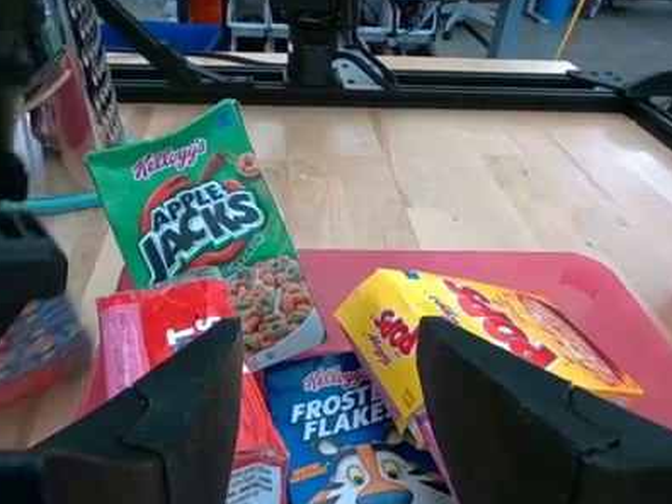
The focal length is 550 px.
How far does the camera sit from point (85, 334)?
0.966 ft

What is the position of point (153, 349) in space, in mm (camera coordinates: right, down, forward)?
(-53, 28, 155)

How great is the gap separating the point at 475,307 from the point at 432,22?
2.083 m

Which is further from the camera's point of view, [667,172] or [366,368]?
[667,172]

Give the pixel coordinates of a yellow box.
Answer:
[495,336]

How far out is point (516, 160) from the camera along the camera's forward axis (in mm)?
550

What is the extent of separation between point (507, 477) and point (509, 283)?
0.246 metres

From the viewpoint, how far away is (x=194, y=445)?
68 millimetres

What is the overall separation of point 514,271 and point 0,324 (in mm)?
252

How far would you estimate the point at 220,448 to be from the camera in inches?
3.27

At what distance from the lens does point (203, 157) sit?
243 mm

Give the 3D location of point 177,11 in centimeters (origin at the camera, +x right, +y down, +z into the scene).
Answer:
(-70.9, -107.5, 237.5)

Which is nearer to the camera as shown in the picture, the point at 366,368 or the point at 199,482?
the point at 199,482

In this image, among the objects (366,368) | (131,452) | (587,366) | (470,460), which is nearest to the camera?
(131,452)

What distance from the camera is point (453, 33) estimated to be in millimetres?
3713

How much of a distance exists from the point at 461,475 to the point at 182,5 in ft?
8.612

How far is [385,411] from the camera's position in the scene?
0.814 ft

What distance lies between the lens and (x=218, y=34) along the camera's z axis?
2.138 m
